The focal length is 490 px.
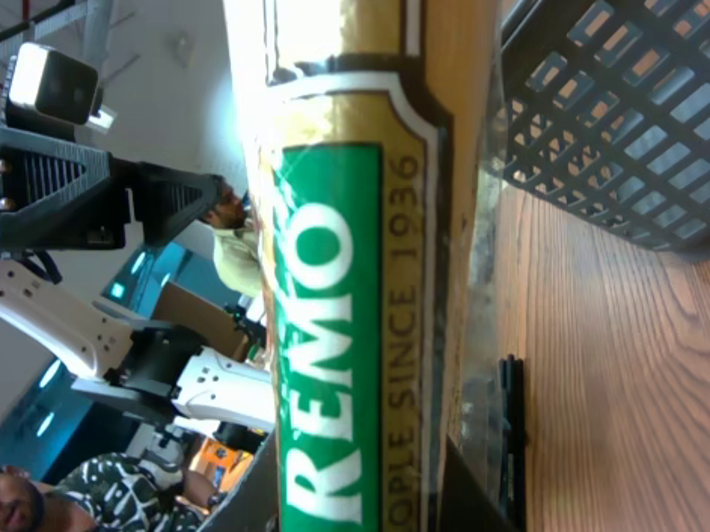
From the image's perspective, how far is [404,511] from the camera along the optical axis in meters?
0.068

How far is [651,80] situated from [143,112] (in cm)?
460.1

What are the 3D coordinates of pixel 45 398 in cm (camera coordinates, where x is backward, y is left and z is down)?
(-410.4, 259.5, 111.5)

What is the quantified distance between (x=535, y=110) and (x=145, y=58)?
4621 mm

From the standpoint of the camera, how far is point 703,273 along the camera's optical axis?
0.415 m

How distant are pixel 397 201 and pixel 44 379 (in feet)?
16.340

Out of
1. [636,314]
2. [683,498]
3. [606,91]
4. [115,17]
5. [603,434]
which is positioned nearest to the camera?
[606,91]

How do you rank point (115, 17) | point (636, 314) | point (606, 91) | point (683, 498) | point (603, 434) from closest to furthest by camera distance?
point (606, 91)
point (683, 498)
point (603, 434)
point (636, 314)
point (115, 17)

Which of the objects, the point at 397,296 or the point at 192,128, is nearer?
the point at 397,296

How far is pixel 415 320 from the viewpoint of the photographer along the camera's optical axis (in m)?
0.064

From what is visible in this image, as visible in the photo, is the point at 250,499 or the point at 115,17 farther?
the point at 115,17

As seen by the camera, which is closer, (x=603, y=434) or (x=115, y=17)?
(x=603, y=434)

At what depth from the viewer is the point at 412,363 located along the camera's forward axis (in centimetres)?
6.5

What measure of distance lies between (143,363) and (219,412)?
0.332 feet

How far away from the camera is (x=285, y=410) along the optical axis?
67 millimetres

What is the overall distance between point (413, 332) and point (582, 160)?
0.341 metres

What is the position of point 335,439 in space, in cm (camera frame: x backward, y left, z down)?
(-6.4, 0.3, 2.3)

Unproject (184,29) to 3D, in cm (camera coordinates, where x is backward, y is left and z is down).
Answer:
(-433.5, 151.4, -210.6)

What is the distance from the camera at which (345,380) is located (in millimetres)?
63

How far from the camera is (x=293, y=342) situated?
0.209 feet

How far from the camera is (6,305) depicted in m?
0.418

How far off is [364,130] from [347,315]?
23mm

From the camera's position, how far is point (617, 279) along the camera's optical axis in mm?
508
